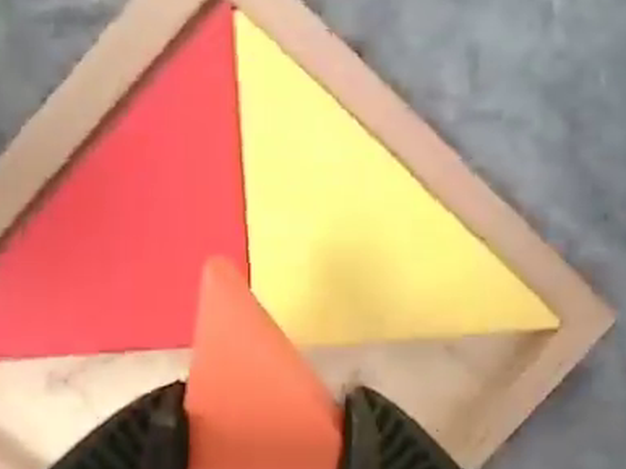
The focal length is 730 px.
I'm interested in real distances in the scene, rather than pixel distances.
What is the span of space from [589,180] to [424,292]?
49 mm

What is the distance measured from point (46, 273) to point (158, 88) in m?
0.05

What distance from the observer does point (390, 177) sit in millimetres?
163

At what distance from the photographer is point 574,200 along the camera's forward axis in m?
0.18

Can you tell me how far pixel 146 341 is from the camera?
157mm

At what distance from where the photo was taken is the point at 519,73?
0.17m

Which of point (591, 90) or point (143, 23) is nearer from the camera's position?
point (143, 23)

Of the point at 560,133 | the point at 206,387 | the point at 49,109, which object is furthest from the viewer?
the point at 560,133

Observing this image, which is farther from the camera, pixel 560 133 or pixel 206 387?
pixel 560 133

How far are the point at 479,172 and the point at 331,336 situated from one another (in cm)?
5.2

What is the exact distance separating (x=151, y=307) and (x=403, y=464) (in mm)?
72

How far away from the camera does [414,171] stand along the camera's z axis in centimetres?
16.5

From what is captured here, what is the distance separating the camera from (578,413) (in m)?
0.18

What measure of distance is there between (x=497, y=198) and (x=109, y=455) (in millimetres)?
104

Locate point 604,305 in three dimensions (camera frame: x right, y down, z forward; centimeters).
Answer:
(6.8, 1.7, 17.6)

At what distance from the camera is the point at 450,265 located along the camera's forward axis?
0.17 m

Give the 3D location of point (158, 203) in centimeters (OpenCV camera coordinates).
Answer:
(-3.3, -0.7, 15.5)

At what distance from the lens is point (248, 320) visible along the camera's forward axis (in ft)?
0.38

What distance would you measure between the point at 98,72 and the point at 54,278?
44mm

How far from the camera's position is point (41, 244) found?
6.03 inches

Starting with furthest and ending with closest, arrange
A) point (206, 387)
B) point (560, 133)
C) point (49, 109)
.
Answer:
point (560, 133) → point (49, 109) → point (206, 387)

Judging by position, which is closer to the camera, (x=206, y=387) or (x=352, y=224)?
(x=206, y=387)

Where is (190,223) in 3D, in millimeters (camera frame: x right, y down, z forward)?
(-26, -2, 157)
